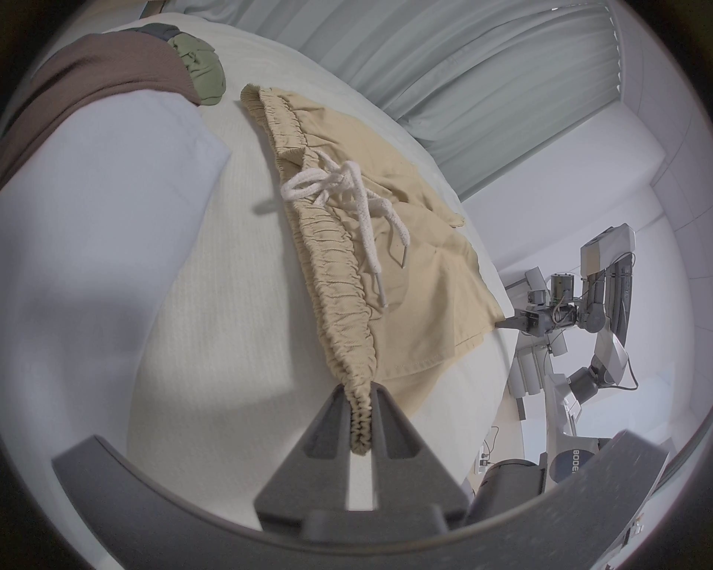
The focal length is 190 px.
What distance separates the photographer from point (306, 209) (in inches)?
4.52

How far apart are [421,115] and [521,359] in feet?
8.585

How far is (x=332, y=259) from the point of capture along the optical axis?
0.353 ft

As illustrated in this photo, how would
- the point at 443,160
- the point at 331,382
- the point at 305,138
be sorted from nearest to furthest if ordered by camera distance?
1. the point at 331,382
2. the point at 305,138
3. the point at 443,160

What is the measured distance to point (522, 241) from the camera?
1.617 m

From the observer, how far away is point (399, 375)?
12.6 cm

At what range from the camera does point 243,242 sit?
0.320 feet

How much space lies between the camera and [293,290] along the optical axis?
0.348ft

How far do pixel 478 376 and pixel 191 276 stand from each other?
0.335 m

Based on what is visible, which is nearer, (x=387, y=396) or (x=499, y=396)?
(x=387, y=396)

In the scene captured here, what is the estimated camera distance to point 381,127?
1.684 ft

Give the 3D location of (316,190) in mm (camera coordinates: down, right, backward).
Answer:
(-63, -26, -119)

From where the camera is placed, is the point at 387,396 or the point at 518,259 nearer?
the point at 387,396

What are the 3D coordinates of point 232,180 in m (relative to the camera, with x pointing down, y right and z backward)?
(-0.072, -0.085, -0.108)

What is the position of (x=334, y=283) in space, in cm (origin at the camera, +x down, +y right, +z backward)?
(-0.1, -1.2, -10.2)

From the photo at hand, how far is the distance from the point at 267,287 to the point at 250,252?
22 millimetres

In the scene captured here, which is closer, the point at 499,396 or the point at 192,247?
the point at 192,247

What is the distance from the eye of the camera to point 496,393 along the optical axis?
0.274m

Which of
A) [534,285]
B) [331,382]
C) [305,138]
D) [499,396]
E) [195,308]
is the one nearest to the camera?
[195,308]

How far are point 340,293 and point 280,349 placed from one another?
0.042 meters

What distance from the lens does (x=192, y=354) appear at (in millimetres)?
61

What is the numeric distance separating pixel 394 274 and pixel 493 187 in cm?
229.9

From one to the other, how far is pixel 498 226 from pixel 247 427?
94.22 inches
